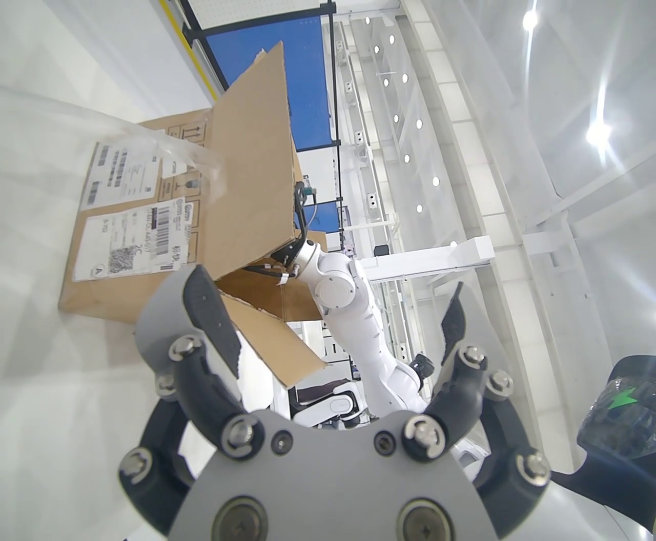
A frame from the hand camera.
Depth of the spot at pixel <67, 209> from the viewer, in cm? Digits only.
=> 25.4
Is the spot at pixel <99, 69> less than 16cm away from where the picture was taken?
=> no
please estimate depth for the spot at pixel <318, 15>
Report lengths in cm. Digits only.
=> 178.0
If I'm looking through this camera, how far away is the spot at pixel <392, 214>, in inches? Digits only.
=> 265.3
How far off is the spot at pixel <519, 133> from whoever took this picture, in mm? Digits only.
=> 3938
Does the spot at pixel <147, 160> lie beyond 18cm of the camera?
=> yes
